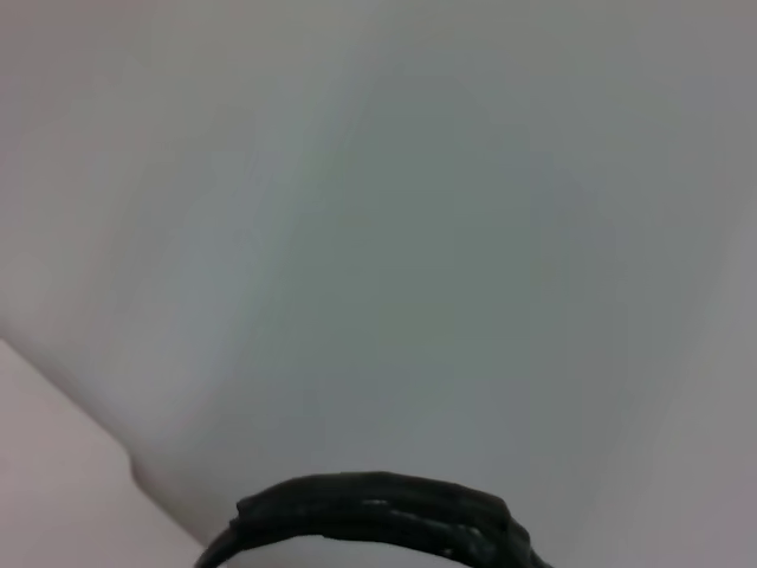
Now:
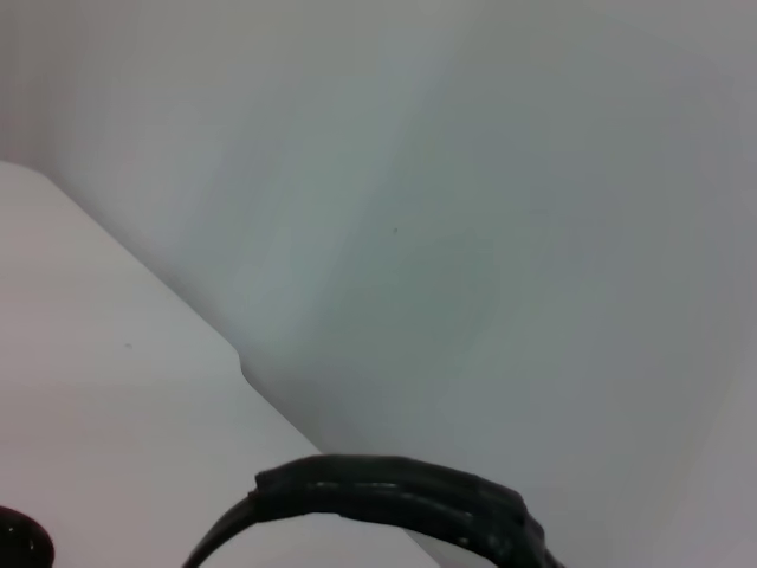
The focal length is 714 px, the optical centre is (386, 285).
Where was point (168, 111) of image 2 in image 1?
[41, 194]
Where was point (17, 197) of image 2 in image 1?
out of view
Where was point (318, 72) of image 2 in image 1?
[197, 161]
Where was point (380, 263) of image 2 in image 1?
[270, 361]
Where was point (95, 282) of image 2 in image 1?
out of view
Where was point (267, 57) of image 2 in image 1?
[143, 143]
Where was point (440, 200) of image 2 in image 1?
[327, 298]
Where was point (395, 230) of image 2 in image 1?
[284, 327]
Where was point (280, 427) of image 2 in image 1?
[173, 543]
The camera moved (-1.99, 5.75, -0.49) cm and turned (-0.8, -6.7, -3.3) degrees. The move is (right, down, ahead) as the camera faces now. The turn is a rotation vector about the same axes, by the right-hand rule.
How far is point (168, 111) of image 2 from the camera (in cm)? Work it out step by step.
In image 1: (41, 194)
Lens distortion: small
Corrected for the turn = (41, 194) rotated by (0.8, 6.7, 3.3) degrees = (144, 172)
Disparity in y = 172 - 111 = 61 px
Pixels from centre = 172 - 285 = -113 px
Depth = (focal length · move down - pixels from centre · move ahead) / disparity = (714 · 5.75 - (-113) · (-0.49)) / 61 = (4105.5 - 55.37) / 61 = 4050.13 / 61 = 66.4 cm
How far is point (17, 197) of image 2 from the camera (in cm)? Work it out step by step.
In image 1: out of view, so can't triangulate
Depth ≈ 70.6 cm
